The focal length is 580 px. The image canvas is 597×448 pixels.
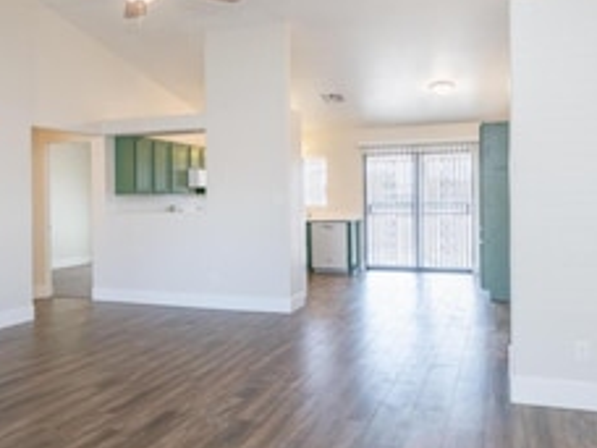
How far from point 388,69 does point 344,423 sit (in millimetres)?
4922

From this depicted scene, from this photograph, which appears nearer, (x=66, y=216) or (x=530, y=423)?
(x=530, y=423)

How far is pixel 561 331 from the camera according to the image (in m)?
3.56

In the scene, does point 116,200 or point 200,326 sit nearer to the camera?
point 200,326

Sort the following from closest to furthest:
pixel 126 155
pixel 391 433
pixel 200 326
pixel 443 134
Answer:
1. pixel 391 433
2. pixel 200 326
3. pixel 126 155
4. pixel 443 134

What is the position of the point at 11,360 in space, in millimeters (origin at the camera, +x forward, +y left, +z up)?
(4628, 2292, -1066)

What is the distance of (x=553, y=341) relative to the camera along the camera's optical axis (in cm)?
358

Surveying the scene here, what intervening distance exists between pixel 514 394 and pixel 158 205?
5.37 meters

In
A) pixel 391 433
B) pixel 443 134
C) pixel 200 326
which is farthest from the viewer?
pixel 443 134

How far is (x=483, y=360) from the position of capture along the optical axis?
4.57 m

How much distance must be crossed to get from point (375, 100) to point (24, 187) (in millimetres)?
4803

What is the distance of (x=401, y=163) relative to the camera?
9.78 meters

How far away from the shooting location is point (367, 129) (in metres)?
9.70

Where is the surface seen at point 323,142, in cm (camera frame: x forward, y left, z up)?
(1004, -43, 146)

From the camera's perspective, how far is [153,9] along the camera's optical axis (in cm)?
602

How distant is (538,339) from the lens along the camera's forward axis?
3.61 meters

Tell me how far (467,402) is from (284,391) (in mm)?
1169

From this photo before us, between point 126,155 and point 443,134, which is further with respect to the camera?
point 443,134

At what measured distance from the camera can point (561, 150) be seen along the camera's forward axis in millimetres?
3468

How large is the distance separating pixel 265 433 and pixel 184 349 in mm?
1860

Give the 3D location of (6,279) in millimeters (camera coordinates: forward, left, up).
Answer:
(5797, 2947, -530)

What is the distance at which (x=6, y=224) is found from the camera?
5758 mm

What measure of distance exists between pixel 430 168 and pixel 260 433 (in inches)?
282
